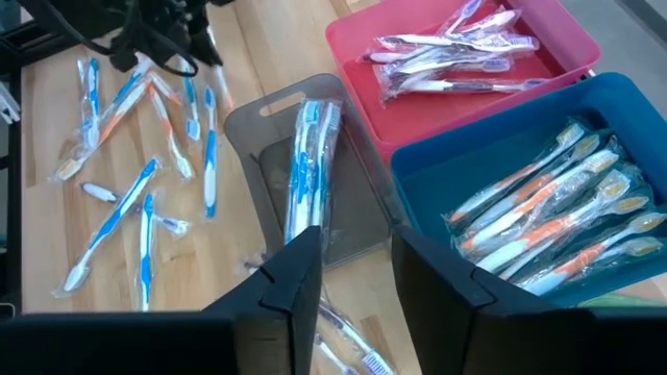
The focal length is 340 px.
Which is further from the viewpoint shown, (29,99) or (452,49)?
(29,99)

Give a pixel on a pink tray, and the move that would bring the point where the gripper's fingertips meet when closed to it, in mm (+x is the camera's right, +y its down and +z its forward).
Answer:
[568,47], offset (256, -173, 271)

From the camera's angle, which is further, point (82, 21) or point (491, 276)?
point (82, 21)

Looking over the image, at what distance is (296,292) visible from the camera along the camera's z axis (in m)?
0.067

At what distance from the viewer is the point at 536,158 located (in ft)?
1.237

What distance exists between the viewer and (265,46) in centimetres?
50.2

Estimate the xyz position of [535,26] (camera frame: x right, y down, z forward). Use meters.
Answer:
(0.249, -0.194, 0.414)

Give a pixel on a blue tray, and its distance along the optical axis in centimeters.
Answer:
(418, 182), 39.1 centimeters

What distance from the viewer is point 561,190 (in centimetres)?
34.4

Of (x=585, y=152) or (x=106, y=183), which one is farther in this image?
(x=106, y=183)

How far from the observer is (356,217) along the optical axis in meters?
0.389

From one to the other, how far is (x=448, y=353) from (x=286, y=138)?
393 mm

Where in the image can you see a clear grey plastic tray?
(359, 208)

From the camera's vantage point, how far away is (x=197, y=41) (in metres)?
0.415

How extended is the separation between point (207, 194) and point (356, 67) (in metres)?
0.258

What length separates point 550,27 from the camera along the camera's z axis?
394mm

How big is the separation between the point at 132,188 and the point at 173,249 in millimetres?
101

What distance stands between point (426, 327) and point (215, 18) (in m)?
0.588

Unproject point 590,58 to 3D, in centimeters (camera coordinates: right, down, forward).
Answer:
(27.4, -13.3, 35.7)

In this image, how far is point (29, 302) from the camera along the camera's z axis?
414 mm
